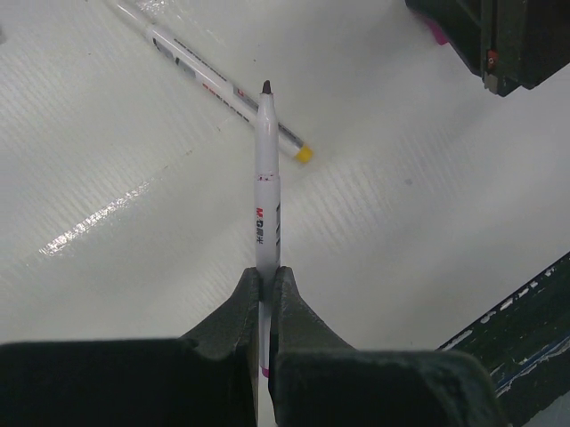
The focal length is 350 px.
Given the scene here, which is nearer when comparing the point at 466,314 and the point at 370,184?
the point at 370,184

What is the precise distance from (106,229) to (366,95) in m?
0.163

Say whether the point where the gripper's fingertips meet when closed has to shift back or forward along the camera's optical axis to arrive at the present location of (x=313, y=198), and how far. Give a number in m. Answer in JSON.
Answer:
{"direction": "forward", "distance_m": 0.059}

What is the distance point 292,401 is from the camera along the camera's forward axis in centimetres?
3.1

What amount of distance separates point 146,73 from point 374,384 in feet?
0.602

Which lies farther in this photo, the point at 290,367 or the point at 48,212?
the point at 48,212

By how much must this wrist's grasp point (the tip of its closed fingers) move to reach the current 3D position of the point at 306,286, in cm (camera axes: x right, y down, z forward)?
(1.9, 1.9, 7.0)

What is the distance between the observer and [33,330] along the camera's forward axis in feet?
0.616

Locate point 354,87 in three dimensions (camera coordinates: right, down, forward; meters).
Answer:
(0.037, -0.074, 0.197)

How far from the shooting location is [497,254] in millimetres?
248

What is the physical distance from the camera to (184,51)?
167 millimetres

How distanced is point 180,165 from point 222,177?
0.076ft

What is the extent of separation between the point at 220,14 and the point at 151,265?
138 mm

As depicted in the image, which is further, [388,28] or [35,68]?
[388,28]

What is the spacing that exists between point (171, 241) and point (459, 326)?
0.213m

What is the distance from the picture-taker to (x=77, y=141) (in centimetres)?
17.2

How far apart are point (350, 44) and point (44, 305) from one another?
0.724ft

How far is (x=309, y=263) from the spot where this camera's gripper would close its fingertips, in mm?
71

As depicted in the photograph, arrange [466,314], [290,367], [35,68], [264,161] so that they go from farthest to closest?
[466,314] > [35,68] > [264,161] > [290,367]

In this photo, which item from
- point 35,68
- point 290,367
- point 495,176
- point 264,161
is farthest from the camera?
point 495,176

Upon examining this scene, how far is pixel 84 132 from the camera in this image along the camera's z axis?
0.564 feet

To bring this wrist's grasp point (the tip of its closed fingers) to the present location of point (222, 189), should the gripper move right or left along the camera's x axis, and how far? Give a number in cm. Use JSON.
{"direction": "left", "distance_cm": 2.9}

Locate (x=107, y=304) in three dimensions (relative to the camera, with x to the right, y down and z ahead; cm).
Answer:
(-10.3, 5.0, 19.4)

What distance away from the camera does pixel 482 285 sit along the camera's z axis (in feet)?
0.823

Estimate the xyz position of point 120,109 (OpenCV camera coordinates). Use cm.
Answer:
(-8.5, -5.4, 17.3)

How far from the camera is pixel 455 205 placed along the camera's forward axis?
229 millimetres

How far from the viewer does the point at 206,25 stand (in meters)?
0.173
